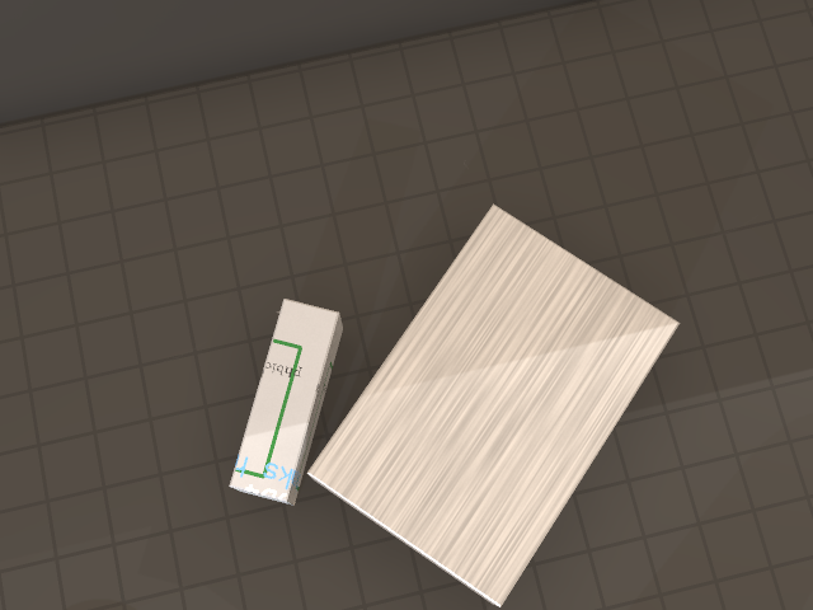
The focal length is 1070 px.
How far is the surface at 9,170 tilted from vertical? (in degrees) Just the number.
90
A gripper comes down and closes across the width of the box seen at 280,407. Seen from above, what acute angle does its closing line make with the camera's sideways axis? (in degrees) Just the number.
12
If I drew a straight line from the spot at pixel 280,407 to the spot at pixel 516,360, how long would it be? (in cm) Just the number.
11
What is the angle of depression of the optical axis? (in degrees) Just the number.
76
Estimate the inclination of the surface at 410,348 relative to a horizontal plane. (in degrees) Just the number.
0
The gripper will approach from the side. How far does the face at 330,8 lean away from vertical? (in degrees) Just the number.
0
